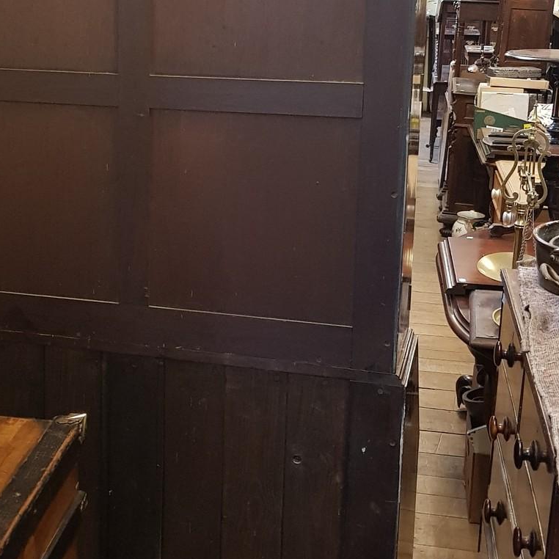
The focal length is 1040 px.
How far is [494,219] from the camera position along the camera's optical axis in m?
4.04

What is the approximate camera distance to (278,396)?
1.68 m

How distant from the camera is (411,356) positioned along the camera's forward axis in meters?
1.78

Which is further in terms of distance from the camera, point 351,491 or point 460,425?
point 460,425

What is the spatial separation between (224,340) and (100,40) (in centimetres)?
51

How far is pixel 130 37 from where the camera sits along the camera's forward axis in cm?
154

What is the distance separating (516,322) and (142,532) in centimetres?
81

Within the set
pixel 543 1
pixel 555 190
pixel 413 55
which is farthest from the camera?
pixel 543 1

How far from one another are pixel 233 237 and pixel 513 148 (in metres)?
2.19

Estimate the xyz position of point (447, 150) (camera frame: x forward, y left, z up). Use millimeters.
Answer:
(5945, -954, 739)

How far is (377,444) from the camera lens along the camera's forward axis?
1.68 meters

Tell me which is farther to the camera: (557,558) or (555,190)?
(555,190)

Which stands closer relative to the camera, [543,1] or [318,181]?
[318,181]

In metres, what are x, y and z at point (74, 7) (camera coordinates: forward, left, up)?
(1.55, 0.32, 0.42)

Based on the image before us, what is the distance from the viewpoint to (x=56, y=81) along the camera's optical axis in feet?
5.19

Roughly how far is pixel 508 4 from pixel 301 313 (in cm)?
567

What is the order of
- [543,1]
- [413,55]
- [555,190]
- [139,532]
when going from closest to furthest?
1. [413,55]
2. [139,532]
3. [555,190]
4. [543,1]

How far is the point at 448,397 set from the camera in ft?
13.0

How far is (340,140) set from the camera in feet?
5.05

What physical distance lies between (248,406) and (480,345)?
1.04 meters

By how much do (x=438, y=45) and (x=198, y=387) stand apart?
26.2ft

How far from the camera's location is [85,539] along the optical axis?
1.79 m

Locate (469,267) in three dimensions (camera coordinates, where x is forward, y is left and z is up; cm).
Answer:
(293, -52, 4)
